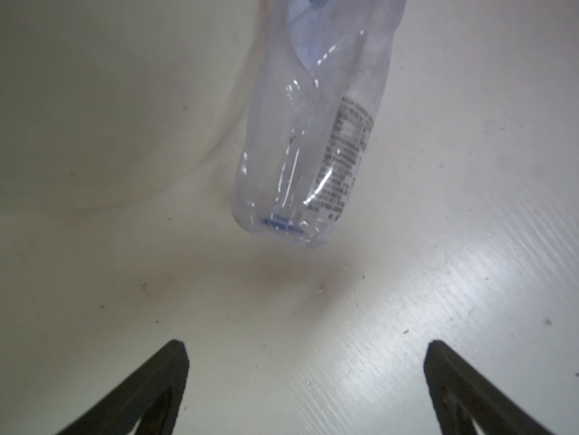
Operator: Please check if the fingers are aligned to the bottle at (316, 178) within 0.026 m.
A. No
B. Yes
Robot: A
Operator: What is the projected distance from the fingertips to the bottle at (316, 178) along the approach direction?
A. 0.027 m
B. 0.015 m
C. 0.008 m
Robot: A
